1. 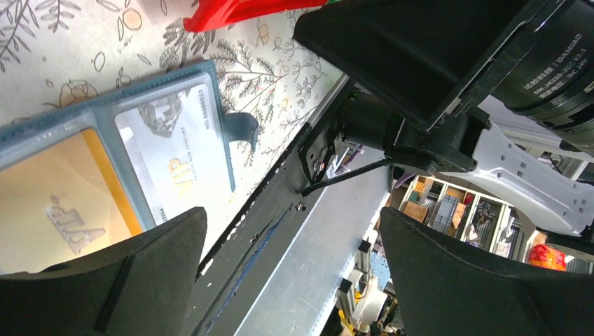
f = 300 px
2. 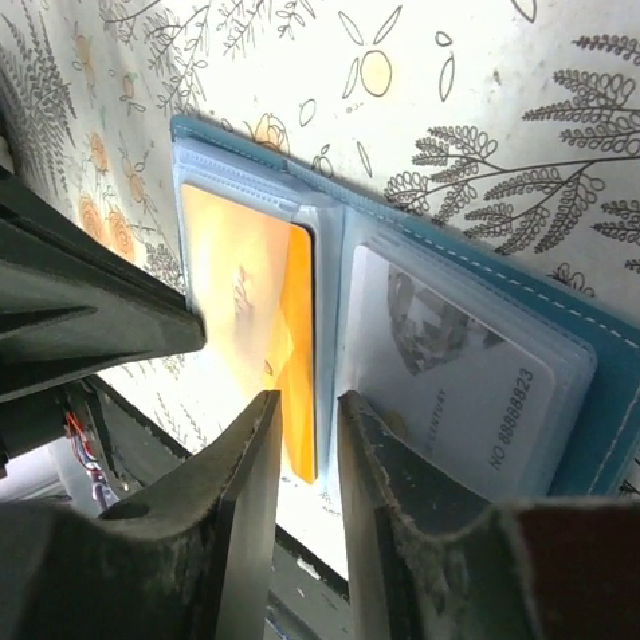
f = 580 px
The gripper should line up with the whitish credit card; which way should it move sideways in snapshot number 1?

left

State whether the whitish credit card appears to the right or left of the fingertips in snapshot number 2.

right

